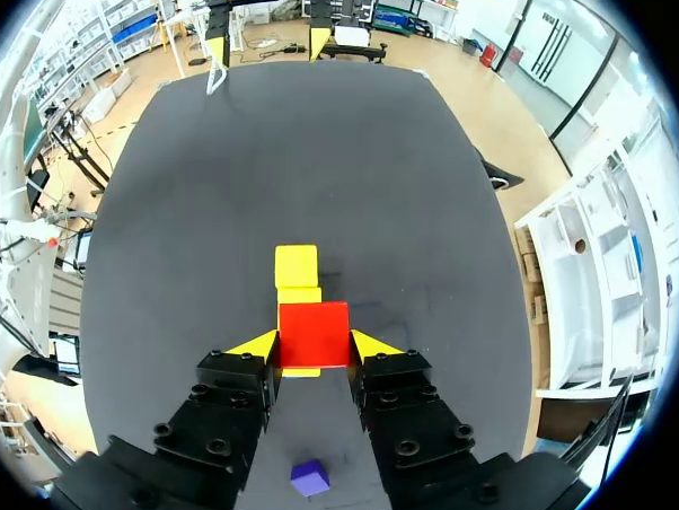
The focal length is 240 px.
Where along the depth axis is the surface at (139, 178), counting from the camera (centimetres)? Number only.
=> 27.0
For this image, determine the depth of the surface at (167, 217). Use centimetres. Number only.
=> 25.7
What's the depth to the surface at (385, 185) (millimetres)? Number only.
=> 308
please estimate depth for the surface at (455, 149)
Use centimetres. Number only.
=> 35.8
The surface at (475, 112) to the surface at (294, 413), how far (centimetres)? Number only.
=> 252.7
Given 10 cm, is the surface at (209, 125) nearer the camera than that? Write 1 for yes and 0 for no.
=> 0
